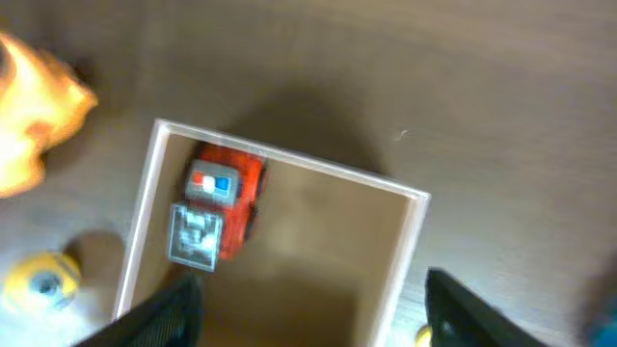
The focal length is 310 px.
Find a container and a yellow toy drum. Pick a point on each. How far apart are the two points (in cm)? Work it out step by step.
Container: pixel (305, 292), depth ≈ 32.1 cm
Yellow toy drum: pixel (41, 283), depth ≈ 28.9 cm
Gap across the image ≈ 24.7 cm
Depth gap = 32.1 − 28.9 = 3.2 cm
Distance = √(gap across the image² + depth gap²) = √(24.7² + 3.2²) = 24.9 cm
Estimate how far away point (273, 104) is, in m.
0.315
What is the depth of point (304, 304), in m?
0.321
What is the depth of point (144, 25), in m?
0.320
